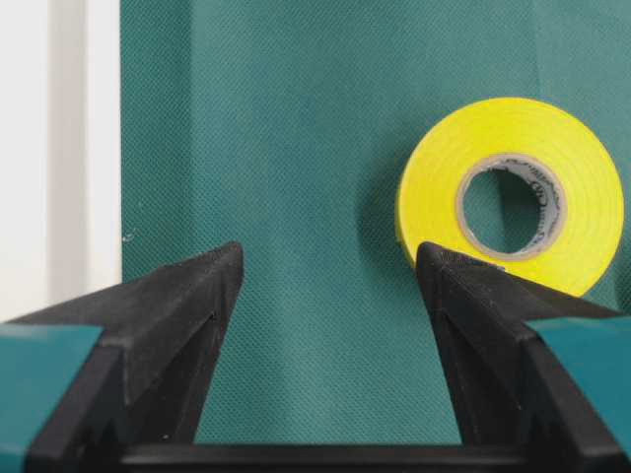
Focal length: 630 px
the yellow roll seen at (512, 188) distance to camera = 23 cm.
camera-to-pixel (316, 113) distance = 23 cm.
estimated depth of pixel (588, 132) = 21 cm.
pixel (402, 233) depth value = 21 cm.
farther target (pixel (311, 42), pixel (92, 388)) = Pixel (311, 42).
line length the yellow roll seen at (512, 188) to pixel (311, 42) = 9 cm.
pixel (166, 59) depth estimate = 24 cm.
